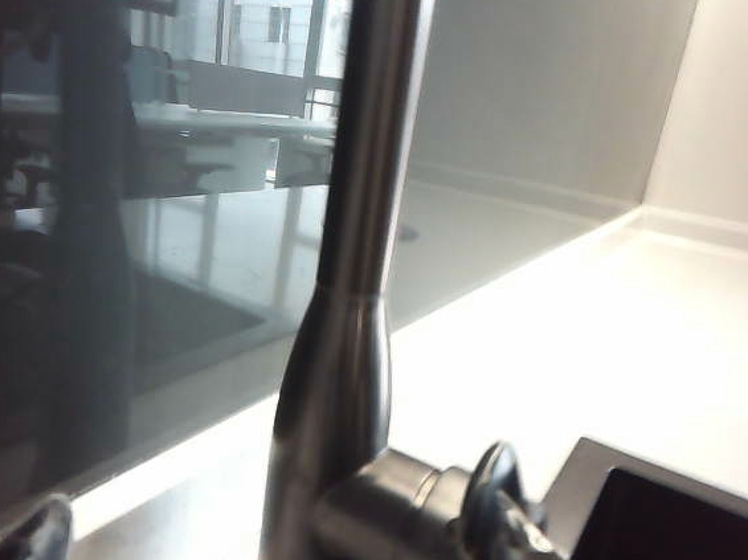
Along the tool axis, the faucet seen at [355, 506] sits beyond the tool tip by 64 millimetres.
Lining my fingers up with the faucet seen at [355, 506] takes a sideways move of 15 millimetres right.
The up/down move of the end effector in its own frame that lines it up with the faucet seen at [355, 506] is 72 millimetres down.
